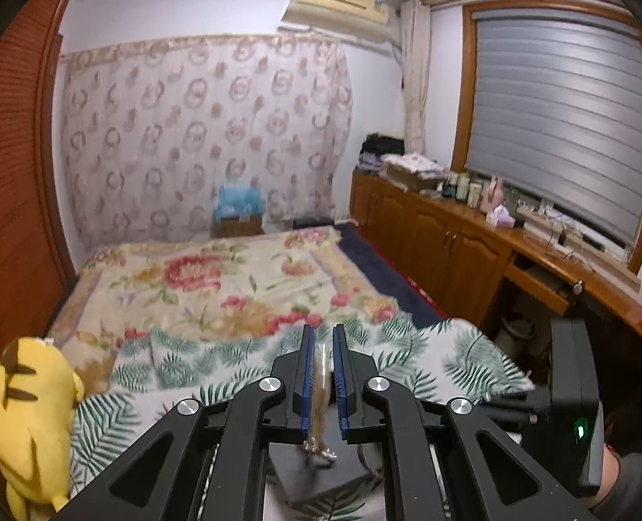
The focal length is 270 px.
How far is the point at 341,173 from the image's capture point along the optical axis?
2213 mm

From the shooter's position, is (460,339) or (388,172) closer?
(460,339)

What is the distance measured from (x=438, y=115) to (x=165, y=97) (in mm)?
2048

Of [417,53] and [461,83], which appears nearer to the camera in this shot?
[461,83]

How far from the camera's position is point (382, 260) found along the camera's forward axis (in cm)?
125.1

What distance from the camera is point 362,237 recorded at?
1453 mm

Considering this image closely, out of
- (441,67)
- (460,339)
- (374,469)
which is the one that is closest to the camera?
(374,469)

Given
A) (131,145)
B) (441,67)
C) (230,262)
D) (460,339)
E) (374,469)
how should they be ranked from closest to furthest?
(374,469) < (460,339) < (230,262) < (131,145) < (441,67)

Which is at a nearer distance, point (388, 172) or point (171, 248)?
point (171, 248)

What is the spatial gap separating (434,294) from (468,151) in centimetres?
111.0

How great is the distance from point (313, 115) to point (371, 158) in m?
0.590

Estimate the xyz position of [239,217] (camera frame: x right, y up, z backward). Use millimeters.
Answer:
(-574, 304, -1813)

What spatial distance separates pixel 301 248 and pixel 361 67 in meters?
1.705

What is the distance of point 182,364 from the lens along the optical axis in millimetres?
558

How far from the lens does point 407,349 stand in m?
0.389

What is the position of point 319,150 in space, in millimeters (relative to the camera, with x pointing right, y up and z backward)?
(-17, 877, -2004)

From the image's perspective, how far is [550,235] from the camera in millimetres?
1095

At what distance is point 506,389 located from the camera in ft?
1.022

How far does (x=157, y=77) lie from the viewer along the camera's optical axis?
124.9cm

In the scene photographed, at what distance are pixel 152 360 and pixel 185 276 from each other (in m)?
0.493

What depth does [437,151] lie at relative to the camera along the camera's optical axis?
1852mm

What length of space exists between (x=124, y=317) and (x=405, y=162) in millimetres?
1814

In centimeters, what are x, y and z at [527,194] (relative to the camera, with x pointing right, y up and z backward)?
(133.5, 43.9, -130.4)
